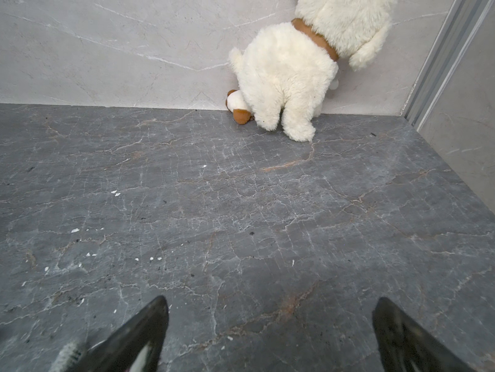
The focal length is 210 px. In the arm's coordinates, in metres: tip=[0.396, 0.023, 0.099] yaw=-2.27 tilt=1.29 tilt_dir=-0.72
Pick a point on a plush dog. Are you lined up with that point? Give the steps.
Plush dog: at (284, 73)
Spot straight below the gripper: (269, 352)
Offset right in the picture ≈ 0.011 m
Offset up in the picture ≈ 0.273 m
Picture right, in the arm's axes = (cos(yaw), sin(yaw)) = (cos(-2.27), sin(-2.27)) = (-0.644, -0.765)
Picture up, in the arm's axes = (-sin(yaw), cos(yaw)) = (0.765, -0.644)
Move = offset right × picture right + offset up × picture up = 0.011 × (-0.644, -0.765) + 0.273 × (0.765, -0.644) = (0.202, -0.184) m
New position = tip + move = (0.396, 0.023) + (0.202, -0.184) = (0.598, -0.161) m
Distance to move = √(0.202² + (-0.184)²) = 0.273 m
Lined up (within 0.02 m)? 0.273 ≥ 0.02, so no
